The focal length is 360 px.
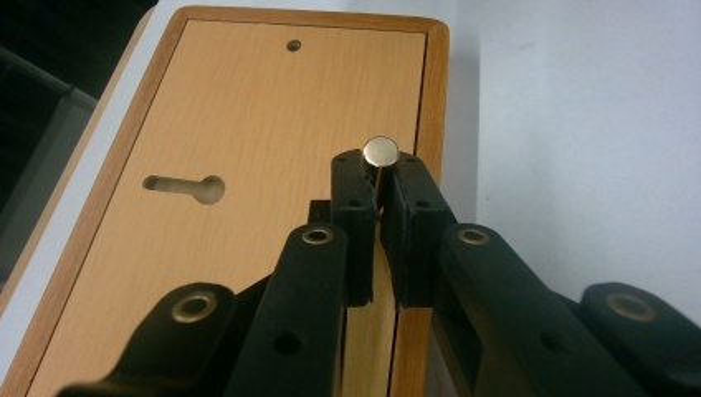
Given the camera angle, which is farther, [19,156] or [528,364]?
[19,156]

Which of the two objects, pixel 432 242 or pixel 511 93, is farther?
pixel 511 93

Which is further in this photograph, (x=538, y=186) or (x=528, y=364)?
(x=538, y=186)

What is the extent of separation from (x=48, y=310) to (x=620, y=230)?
0.166 metres

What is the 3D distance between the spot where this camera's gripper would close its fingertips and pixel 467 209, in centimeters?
4.7

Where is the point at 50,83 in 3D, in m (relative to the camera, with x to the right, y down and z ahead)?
(-1.113, -0.427, 1.320)

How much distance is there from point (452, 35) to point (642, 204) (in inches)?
4.38

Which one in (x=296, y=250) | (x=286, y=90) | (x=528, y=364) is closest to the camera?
(x=528, y=364)

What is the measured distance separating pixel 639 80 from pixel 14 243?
1.866 metres

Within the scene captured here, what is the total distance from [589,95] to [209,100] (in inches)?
5.43

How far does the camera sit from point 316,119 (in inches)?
5.01

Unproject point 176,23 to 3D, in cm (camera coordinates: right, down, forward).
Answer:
(-7.3, -7.3, 14.9)

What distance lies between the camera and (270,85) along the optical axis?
0.135 meters

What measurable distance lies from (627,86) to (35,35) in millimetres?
1679

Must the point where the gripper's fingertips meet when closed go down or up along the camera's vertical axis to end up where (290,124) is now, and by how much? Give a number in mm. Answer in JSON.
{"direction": "up", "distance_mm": 21}

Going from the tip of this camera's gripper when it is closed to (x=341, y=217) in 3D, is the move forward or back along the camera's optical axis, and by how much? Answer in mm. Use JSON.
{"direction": "back", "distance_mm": 29}

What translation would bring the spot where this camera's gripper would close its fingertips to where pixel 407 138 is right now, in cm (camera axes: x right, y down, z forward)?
(1.5, -1.6, 1.6)

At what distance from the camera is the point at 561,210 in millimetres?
117

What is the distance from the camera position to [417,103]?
130 millimetres

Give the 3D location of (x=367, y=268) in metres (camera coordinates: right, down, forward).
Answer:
(0.004, 0.016, 0.080)

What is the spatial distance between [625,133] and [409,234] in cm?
9.1

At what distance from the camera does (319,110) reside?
0.424ft

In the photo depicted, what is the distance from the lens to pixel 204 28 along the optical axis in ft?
0.487

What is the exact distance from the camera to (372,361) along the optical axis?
9.2 centimetres

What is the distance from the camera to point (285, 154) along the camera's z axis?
0.395 feet

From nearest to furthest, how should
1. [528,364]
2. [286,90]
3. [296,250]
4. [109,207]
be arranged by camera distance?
[528,364] < [296,250] < [109,207] < [286,90]

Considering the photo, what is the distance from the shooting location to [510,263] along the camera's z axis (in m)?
0.063
